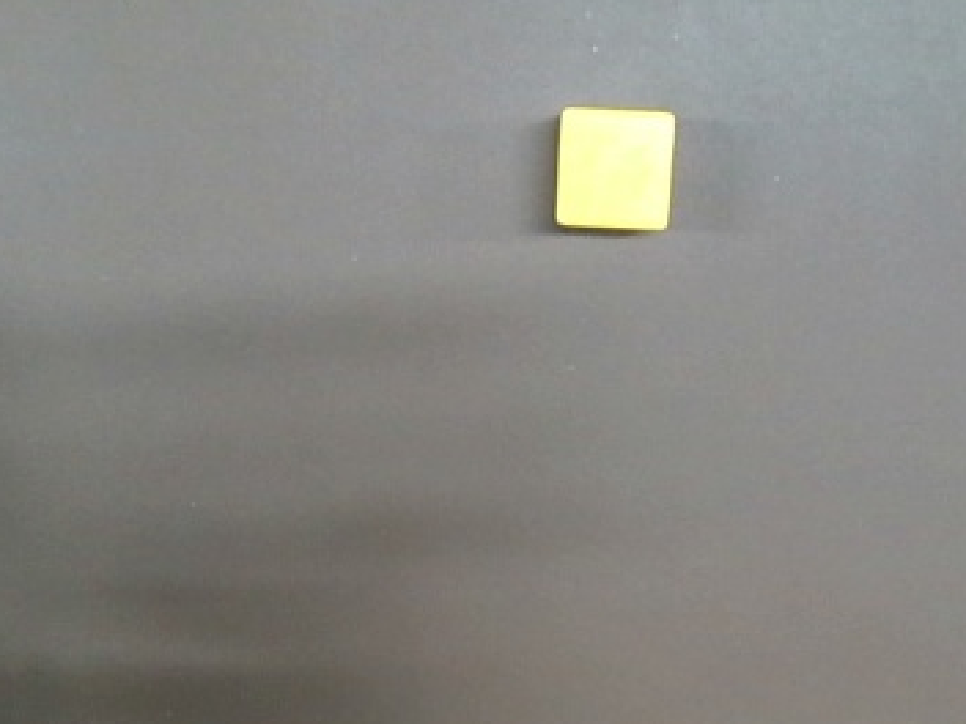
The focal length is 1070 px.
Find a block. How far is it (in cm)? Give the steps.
Position in the image: (616, 168)
Opposite edges: (616, 108), (616, 231)
Apparent size = 231 − 108 = 123 px
Actual size ≈ 5.1 cm
Depth = focal length × actual size ÷ apparent size = 1070 × 5.1 ÷ 123 = 44.4 cm
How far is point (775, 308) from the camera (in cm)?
52.4
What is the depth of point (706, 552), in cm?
56.3
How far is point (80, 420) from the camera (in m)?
0.544
